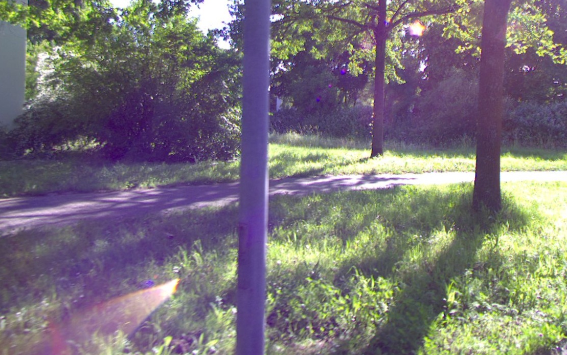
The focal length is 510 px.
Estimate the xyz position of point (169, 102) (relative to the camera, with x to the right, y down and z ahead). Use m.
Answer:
(-3.84, -2.45, 17.05)

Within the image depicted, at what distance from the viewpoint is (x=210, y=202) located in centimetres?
785

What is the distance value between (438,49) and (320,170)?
3091 cm

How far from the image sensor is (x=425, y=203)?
7.93 m

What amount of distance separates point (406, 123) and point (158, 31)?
1011 inches

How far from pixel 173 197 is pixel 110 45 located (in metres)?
10.1

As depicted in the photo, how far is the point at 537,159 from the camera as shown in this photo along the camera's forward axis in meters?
17.4

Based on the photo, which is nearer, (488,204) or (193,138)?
(488,204)

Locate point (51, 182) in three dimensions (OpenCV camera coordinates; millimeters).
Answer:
(-4226, 72, 9320)

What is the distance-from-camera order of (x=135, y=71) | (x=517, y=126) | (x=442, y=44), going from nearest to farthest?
(x=135, y=71)
(x=517, y=126)
(x=442, y=44)

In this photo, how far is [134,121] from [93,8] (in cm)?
360

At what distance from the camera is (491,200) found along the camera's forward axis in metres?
7.23

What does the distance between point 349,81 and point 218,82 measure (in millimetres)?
35119

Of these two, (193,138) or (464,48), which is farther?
(193,138)

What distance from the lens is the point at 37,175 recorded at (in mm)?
10174

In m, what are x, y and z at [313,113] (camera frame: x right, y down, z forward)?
(2.82, -5.89, 48.05)

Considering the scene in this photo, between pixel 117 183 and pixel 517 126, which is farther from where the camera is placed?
pixel 517 126

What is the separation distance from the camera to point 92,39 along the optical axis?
1696 centimetres

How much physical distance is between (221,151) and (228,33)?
12.2 ft

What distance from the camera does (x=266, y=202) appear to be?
7.99m

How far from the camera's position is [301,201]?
827 cm

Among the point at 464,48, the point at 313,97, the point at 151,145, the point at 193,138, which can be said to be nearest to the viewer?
the point at 464,48

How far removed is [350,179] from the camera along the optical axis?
37.6 feet
